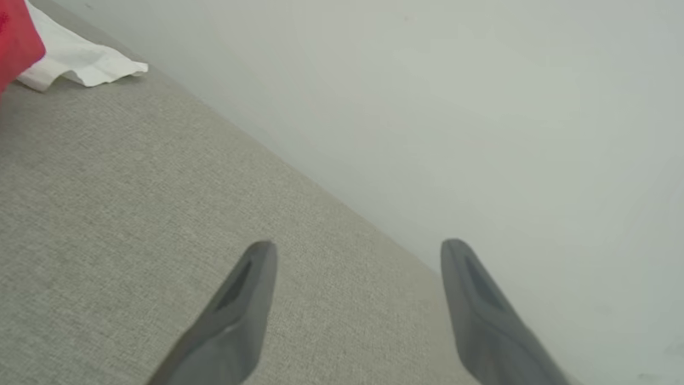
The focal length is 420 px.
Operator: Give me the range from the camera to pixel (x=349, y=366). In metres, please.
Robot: Somewhere near 0.284 metres.
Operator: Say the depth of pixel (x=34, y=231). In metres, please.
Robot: That's 0.225 metres.
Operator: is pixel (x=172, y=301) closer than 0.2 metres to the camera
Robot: Nope
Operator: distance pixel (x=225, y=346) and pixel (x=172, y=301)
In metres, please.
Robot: About 0.187 metres apart.
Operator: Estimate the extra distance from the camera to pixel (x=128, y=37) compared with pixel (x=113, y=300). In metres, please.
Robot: It's 0.380 metres farther away.
